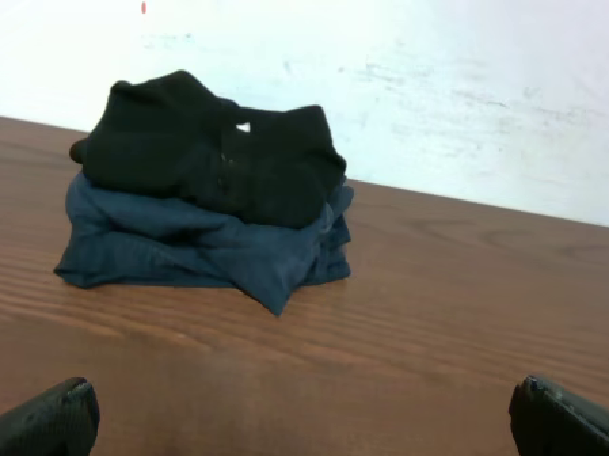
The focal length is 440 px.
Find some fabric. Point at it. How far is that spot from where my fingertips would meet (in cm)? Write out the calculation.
Where the fingertips would meet: at (303, 400), depth ≈ 9.5 cm
Fabric: at (151, 242), depth ≈ 34.8 cm
Forward = object depth - fingertip depth = 34.8 - 9.5 = 25.3 cm
Right of the fingertips ≈ -12.3 cm
Down from the fingertips ≈ -3.6 cm
Total distance = sqrt(forward^2 + right^2 + down^2) = sqrt(25.3^2 + (-12.3)^2 + (-3.6)^2) = 28.4 cm
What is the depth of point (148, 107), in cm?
38.1
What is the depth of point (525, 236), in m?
0.573
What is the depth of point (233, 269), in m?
0.353
